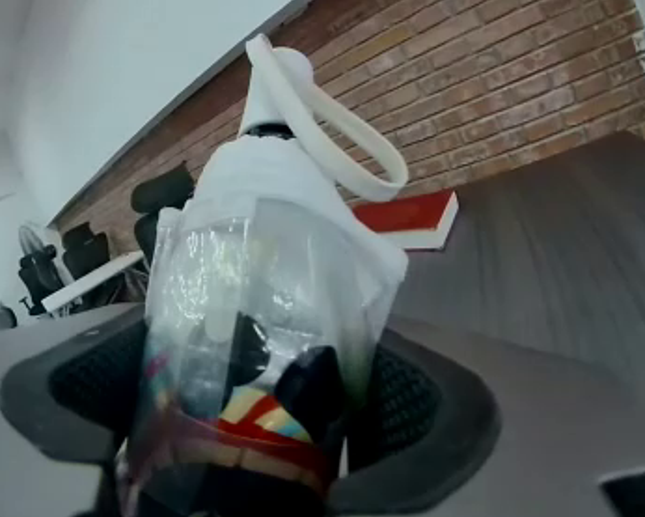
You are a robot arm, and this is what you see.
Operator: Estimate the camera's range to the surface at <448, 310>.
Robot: 45.2 cm
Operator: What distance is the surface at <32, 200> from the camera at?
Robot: 276.1 cm
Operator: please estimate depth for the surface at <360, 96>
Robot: 84.6 cm
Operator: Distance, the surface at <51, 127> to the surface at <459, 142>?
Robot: 296.6 cm
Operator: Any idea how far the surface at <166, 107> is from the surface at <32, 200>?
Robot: 396.7 cm
